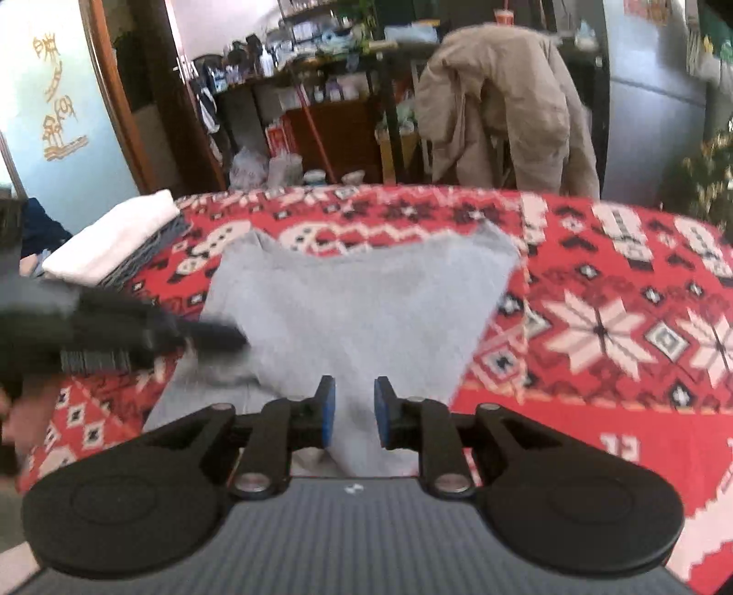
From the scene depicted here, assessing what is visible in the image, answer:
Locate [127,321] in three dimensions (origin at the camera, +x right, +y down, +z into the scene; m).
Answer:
(-0.137, 0.012, 0.175)

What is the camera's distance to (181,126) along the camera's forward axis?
2286 millimetres

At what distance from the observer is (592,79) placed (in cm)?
87.7

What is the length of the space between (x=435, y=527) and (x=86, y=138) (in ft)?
6.603

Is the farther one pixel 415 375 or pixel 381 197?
pixel 381 197

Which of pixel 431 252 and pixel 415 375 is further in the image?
pixel 431 252

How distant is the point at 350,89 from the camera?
153.9cm

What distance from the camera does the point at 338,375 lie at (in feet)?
0.665

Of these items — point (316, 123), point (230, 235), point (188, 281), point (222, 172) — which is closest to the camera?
point (188, 281)

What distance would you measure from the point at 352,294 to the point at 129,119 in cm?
190.9

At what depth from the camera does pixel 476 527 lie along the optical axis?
0.042 metres

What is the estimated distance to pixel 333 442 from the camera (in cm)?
17.3

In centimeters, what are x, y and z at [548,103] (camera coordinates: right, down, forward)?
(49.7, -50.2, 65.0)

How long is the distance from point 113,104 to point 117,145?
24.7 centimetres

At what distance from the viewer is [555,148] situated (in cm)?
74.2

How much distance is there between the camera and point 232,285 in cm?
29.4

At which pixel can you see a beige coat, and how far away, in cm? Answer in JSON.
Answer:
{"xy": [500, 101], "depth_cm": 79.5}

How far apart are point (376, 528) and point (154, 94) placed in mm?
3346
